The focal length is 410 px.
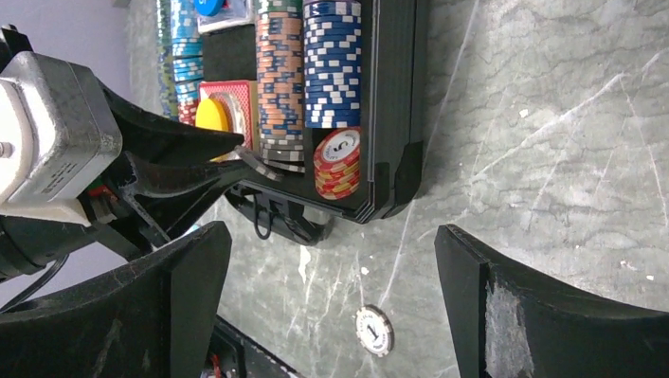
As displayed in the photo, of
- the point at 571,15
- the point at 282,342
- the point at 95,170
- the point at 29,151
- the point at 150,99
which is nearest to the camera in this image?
the point at 29,151

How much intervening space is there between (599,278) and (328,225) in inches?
8.15

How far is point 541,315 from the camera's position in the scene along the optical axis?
67 mm

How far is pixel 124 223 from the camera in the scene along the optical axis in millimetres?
228

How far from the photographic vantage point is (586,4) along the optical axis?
0.181 meters

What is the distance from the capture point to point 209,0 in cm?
30.1

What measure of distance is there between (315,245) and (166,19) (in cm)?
26.8

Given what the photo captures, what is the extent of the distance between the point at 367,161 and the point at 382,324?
144 mm

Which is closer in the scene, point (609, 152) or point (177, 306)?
point (177, 306)

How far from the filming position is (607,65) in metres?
0.178

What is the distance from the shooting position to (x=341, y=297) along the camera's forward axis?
0.352 meters

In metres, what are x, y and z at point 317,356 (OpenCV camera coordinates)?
(-0.015, 0.159, 0.393)

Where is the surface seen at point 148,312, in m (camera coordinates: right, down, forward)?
(-0.040, 0.027, 0.091)

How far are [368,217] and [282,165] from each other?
0.077m

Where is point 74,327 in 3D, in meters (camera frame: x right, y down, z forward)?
(-0.042, 0.022, 0.067)

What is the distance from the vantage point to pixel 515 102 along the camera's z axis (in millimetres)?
213

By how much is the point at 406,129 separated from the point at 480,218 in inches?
2.70

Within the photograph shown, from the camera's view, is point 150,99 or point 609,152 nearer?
point 609,152

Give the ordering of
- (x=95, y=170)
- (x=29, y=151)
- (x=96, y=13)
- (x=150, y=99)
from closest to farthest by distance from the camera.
1. (x=29, y=151)
2. (x=95, y=170)
3. (x=150, y=99)
4. (x=96, y=13)

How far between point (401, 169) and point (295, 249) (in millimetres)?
187

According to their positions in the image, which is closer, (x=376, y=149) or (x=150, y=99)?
(x=376, y=149)

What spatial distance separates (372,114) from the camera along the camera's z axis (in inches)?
8.77

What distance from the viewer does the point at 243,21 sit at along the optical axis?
0.981 ft
